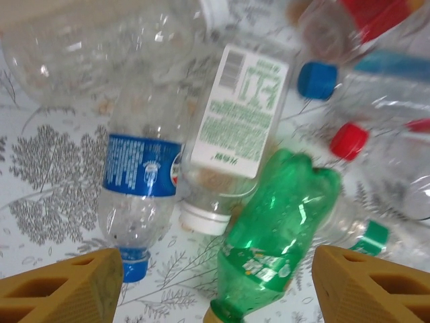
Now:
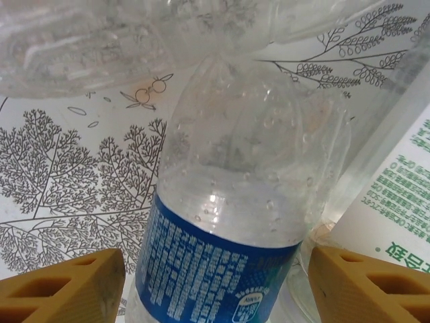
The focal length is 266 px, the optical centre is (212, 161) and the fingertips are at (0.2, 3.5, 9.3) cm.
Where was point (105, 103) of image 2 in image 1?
[83, 117]
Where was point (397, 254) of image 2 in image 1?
[219, 157]
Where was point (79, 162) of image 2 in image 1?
[69, 150]
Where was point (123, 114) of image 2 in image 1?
[93, 120]
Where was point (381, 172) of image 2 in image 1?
[203, 123]
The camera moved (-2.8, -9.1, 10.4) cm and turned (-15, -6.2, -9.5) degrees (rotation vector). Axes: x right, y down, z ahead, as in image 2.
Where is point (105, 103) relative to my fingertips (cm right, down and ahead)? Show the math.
Same point in image 1: (83, 117)
Lens distortion: small
Without the rotation = (83, 117) rotated by (15, 6.2, 9.5) degrees = (122, 24)
Parallax in y = 24 - 103 = -79 px
Pixels from centre = 24 - 161 = -137 px
Depth = (focal length * move down - pixels from centre * move ahead) / parallax = (266 * (-9.1) - (-137) * 10.4) / (-79) = (-2420.6 - (-1424.8)) / (-79) = -995.8 / (-79) = 12.6 cm
Right of the camera = (x - centre x) * depth / focal length = (105 - 212) * 12.6 / 266 = -5.1 cm
Down from the camera = (y - centre y) * depth / focal length = (103 - 161) * 12.6 / 266 = -2.7 cm
Offset = (right, down, depth) - fingertips = (-5.1, -2.7, 12.6) - (0.2, 3.5, 9.3) = (-5.3, -6.2, 3.3) cm
Would closing now pinch that exact spot? no
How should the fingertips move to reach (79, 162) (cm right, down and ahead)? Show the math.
Same point in image 1: (69, 150)
Lens distortion: small
Without the rotation = (69, 150) rotated by (15, 6.2, 9.5) degrees = (107, 59)
Parallax in y = 59 - 162 = -103 px
Pixels from centre = 59 - 161 = -102 px
Depth = (focal length * move down - pixels from centre * move ahead) / parallax = (266 * (-9.1) - (-102) * 10.4) / (-103) = (-2420.6 - (-1060.8)) / (-103) = -1359.8 / (-103) = 13.2 cm
Right of the camera = (x - centre x) * depth / focal length = (79 - 212) * 13.2 / 266 = -6.6 cm
Down from the camera = (y - centre y) * depth / focal length = (162 - 161) * 13.2 / 266 = 0.0 cm
Offset = (right, down, depth) - fingertips = (-6.6, 0.0, 13.2) - (0.2, 3.5, 9.3) = (-6.8, -3.5, 3.9) cm
Would closing now pinch that exact spot? no
